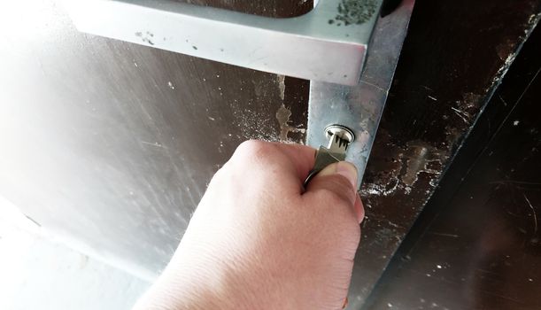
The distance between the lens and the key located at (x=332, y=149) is 26.9 centimetres.
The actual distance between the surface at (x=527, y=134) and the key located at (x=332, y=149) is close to 8.7 centimetres.
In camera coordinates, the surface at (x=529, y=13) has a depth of 21.8 centimetres.
